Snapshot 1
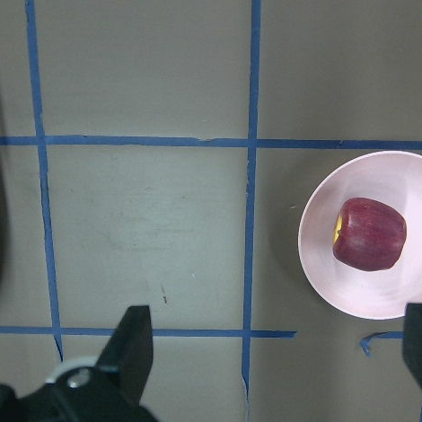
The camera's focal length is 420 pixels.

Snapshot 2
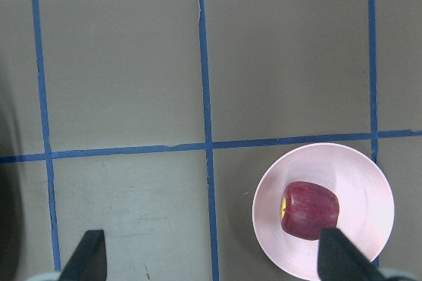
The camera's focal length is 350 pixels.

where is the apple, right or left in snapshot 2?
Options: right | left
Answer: right
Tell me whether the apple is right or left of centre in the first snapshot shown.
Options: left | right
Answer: right
